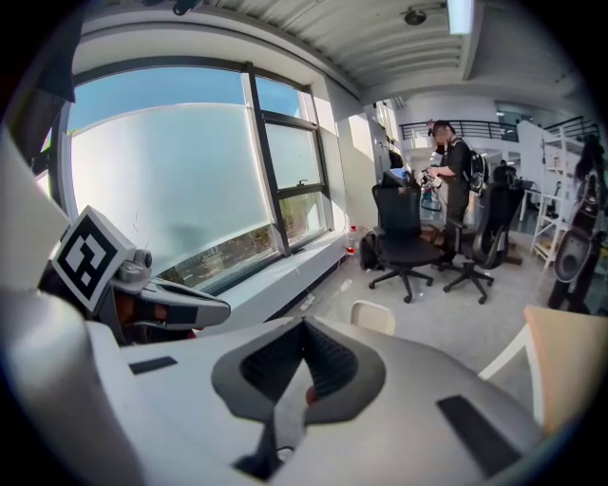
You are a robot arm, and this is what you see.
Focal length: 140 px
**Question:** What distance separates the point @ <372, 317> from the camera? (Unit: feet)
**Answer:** 1.6

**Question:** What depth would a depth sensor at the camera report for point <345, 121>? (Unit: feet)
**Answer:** 4.3

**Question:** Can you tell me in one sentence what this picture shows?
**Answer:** A fisheye view over a gripper shows a bright room with large windows, black office chairs and a person in dark clothes standing in the background.

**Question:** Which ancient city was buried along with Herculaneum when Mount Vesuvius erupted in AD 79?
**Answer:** Pompeii was buried along with Herculaneum in that eruption.

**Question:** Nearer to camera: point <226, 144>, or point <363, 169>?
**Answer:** point <226, 144>

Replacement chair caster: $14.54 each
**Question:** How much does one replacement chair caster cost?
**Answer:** One replacement chair caster costs $14.54.

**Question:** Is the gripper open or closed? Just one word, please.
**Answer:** Closed

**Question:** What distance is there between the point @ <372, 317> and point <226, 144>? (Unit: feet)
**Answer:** 5.1

